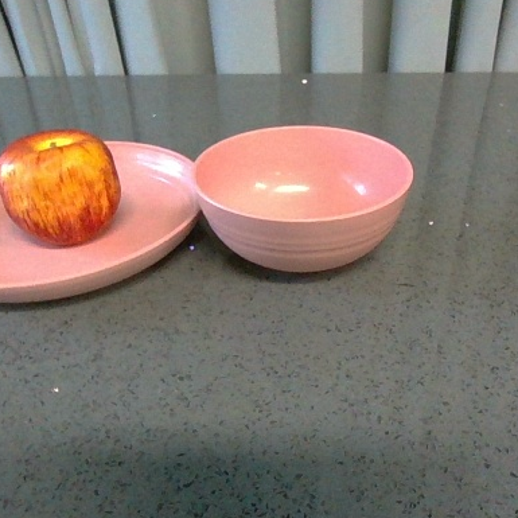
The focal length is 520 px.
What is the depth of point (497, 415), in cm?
23.8
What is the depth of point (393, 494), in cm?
20.6
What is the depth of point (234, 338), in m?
0.281
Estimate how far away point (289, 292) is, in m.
0.312
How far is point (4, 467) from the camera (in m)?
0.217
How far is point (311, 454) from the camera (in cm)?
22.2
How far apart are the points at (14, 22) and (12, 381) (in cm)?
60.0
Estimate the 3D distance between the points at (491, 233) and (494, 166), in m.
0.121
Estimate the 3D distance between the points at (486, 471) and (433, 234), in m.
0.187
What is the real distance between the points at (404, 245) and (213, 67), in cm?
48.3
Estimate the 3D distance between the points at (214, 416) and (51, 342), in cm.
10.3
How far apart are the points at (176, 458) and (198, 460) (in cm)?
0.9
